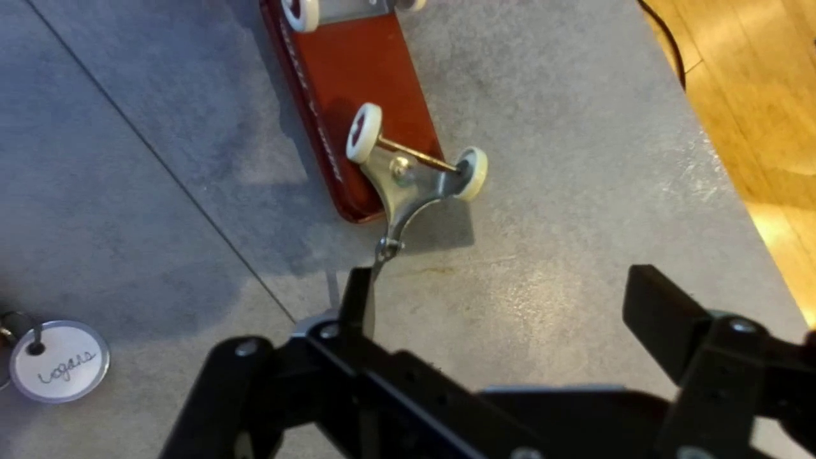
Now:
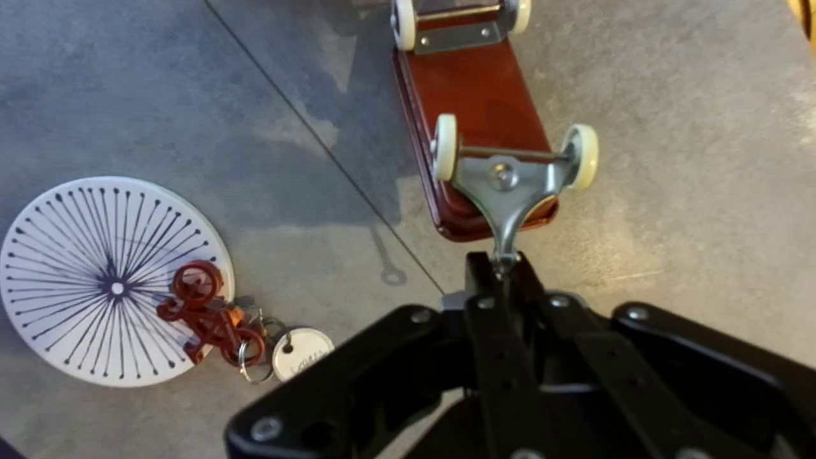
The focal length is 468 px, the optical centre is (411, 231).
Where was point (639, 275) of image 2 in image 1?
[491, 260]
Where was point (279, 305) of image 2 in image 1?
[28, 290]
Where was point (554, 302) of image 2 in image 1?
on the gripper
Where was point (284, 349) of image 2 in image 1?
[30, 349]
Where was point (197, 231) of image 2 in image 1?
out of view
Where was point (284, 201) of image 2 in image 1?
[39, 151]
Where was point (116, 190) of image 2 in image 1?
out of view
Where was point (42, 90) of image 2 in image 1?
out of view
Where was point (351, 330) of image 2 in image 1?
[133, 324]
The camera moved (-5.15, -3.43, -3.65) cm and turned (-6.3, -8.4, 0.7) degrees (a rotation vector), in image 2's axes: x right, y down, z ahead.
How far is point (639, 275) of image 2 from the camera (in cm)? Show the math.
In image 1: (491, 260)
Lens distortion: small
With the camera's turn undone = (491, 260) rotated by (6.3, 8.4, -0.7) degrees = (564, 207)
Parallax in x = 564 - 639 = -75 px
Pixels from centre = 564 - 411 = 153 px
Depth = (focal length · move right - pixels from centre · move ahead) / parallax = (468 · (-5.15) - 153 · (-3.65)) / (-75) = (-2410.2 - (-558.45)) / (-75) = -1851.75 / (-75) = 24.7 cm
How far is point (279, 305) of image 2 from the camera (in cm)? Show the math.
In image 1: (28, 290)
Lens distortion: small
With the camera's turn undone = (28, 290) rotated by (6.3, 8.4, -0.7) degrees = (134, 239)
Parallax in x = 134 - 279 = -145 px
Pixels from centre = 134 - 411 = -277 px
Depth = (focal length · move right - pixels from centre · move ahead) / parallax = (468 · (-5.15) - (-277) · (-3.65)) / (-145) = (-2410.2 - 1011.05) / (-145) = -3421.25 / (-145) = 23.6 cm
